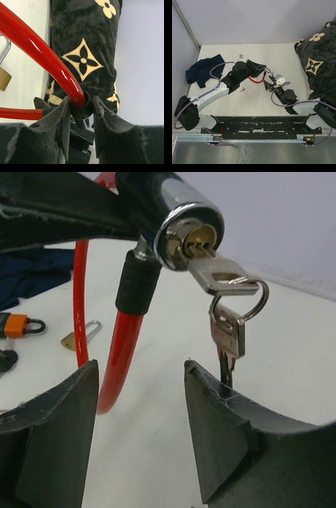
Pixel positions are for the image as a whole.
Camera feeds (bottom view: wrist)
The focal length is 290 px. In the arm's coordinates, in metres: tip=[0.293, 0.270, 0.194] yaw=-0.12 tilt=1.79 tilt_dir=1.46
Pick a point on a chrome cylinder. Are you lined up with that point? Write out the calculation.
Chrome cylinder: pixel (189, 233)
Spot straight below the gripper: (141, 365)
Error right in the picture ≈ 0.013 m
Error up in the picture ≈ -0.018 m, after correcting for the viewing angle (in raw pixels, the point is above the landing spot)
Picture right, in the arm's axes = (cos(yaw), sin(yaw)) = (cos(-0.12), sin(-0.12)) = (0.993, -0.120)
Picture up, in the arm's axes = (-sin(yaw), cos(yaw)) = (0.120, 0.993)
Move = error right * picture right + error up * picture up = 0.013 * (0.993, -0.120) + (-0.018) * (0.120, 0.993) = (0.011, -0.019) m
Goal = tip + move = (0.293, 0.270) + (0.011, -0.019) = (0.304, 0.251) m
Distance to move = sqrt(0.011^2 + (-0.019)^2) = 0.022 m
Lined up (within 0.02 m)? 0.022 >= 0.02, so no
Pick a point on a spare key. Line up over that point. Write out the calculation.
Spare key: pixel (227, 336)
Spot straight below the gripper: (141, 365)
Error right in the picture ≈ 0.030 m
Error up in the picture ≈ -0.026 m, after correcting for the viewing angle (in raw pixels, the point is above the landing spot)
Picture right, in the arm's axes = (cos(yaw), sin(yaw)) = (cos(-0.12), sin(-0.12)) = (0.993, -0.120)
Picture up, in the arm's axes = (-sin(yaw), cos(yaw)) = (0.120, 0.993)
Move = error right * picture right + error up * picture up = 0.030 * (0.993, -0.120) + (-0.026) * (0.120, 0.993) = (0.027, -0.029) m
Goal = tip + move = (0.293, 0.270) + (0.027, -0.029) = (0.320, 0.241) m
Distance to move = sqrt(0.027^2 + (-0.029)^2) = 0.040 m
Lined up before moving (within 0.02 m)? 0.040 >= 0.02, so no
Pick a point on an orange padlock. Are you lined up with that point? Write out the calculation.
Orange padlock: pixel (17, 324)
Spot straight below the gripper: (141, 365)
Error right in the picture ≈ -0.185 m
Error up in the picture ≈ 0.239 m
Picture right, in the arm's axes = (cos(yaw), sin(yaw)) = (cos(-0.12), sin(-0.12)) = (0.993, -0.120)
Picture up, in the arm's axes = (-sin(yaw), cos(yaw)) = (0.120, 0.993)
Move = error right * picture right + error up * picture up = -0.185 * (0.993, -0.120) + 0.239 * (0.120, 0.993) = (-0.155, 0.260) m
Goal = tip + move = (0.293, 0.270) + (-0.155, 0.260) = (0.138, 0.530) m
Distance to move = sqrt((-0.155)^2 + 0.260^2) = 0.303 m
Lined up (within 0.02 m)? 0.303 >= 0.02, so no
